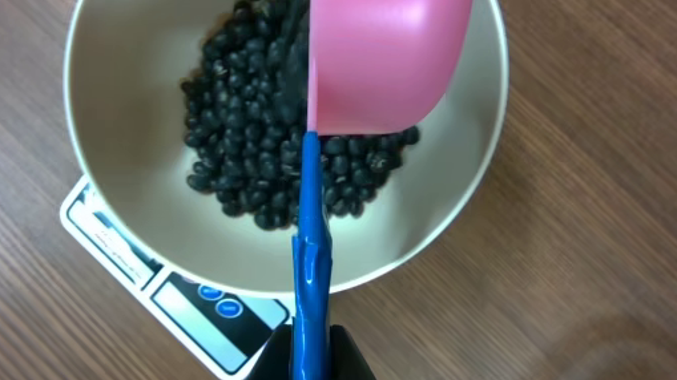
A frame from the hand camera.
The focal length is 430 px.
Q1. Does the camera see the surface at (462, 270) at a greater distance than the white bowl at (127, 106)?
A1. yes

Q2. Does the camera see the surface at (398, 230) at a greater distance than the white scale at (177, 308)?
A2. no

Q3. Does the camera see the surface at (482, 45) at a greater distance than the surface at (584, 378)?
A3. no

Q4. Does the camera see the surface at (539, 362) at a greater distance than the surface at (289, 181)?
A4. yes

